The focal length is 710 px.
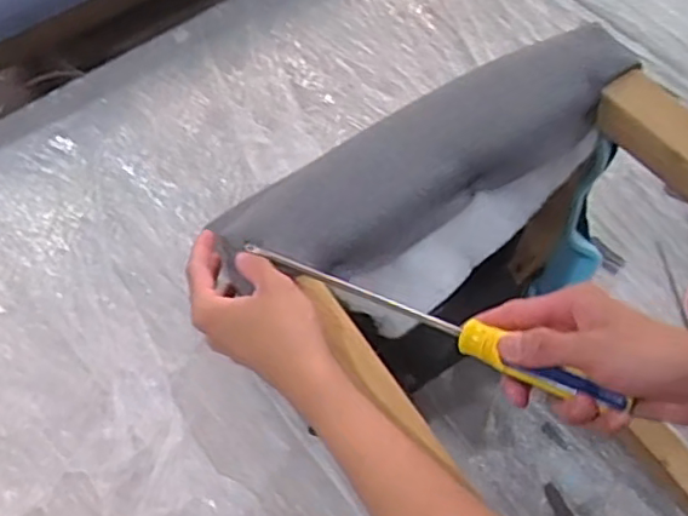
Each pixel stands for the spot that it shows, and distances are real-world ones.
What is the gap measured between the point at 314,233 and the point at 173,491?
20.45 inches

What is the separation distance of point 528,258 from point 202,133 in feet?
2.12

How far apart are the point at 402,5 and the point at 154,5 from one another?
2.032 ft

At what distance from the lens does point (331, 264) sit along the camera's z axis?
0.56 m

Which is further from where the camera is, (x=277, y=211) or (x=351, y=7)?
(x=351, y=7)

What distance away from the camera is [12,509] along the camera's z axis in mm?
934

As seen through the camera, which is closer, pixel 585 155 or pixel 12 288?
pixel 585 155

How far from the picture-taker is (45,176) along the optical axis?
123.8 cm

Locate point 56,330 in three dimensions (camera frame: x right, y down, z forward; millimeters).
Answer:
(-429, 108, 1073)

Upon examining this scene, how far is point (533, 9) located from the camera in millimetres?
1357

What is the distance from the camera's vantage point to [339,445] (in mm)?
438

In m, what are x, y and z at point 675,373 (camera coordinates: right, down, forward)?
(0.182, 0.064, 0.390)

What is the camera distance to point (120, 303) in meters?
1.09

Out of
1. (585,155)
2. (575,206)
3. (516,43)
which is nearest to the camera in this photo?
(585,155)

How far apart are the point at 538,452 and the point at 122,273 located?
2.186 ft

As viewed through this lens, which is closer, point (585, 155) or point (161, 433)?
point (585, 155)

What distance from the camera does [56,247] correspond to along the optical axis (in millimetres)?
1160

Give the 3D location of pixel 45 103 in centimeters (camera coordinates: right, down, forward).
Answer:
(-57.5, -29.7, 138.5)

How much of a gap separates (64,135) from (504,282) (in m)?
0.84

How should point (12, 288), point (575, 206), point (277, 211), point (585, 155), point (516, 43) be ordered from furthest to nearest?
point (516, 43) > point (12, 288) > point (575, 206) > point (585, 155) > point (277, 211)

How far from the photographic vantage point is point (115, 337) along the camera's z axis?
1057mm

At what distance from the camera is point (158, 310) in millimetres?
1079

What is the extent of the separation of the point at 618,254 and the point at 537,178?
1.684ft
